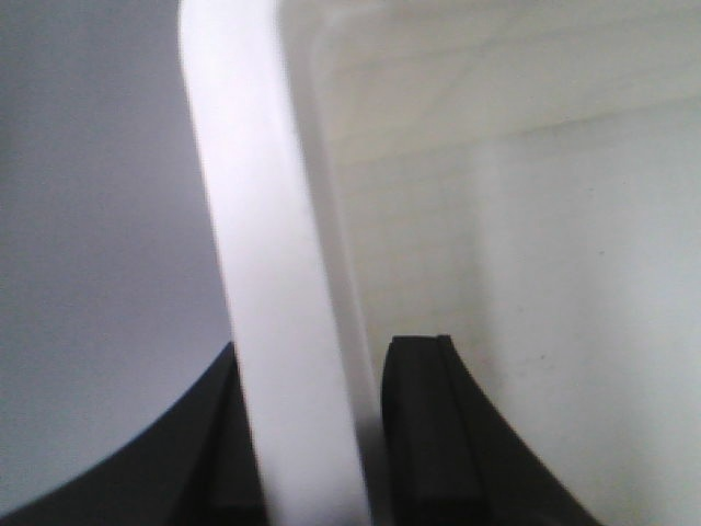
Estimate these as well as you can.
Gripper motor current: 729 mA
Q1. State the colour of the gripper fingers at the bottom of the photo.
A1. The gripper fingers are black.

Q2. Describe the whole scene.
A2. This is a blurry close-up of a pale, whitish object with a raised edge, which looks like the rim of a container. Two black gripper fingers sit on either side of the edge at the bottom. A plain grey surface fills the left side.

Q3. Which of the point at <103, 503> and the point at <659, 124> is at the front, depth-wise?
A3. The point at <103, 503>.

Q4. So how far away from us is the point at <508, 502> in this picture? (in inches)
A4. Around 3 in.

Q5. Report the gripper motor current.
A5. The gripper motor current is 729 mA.

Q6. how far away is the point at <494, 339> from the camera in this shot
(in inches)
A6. Around 12 in.

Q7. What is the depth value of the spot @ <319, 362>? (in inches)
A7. Around 3 in.

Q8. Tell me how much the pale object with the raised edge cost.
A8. I can't tell what it cost from this photo.

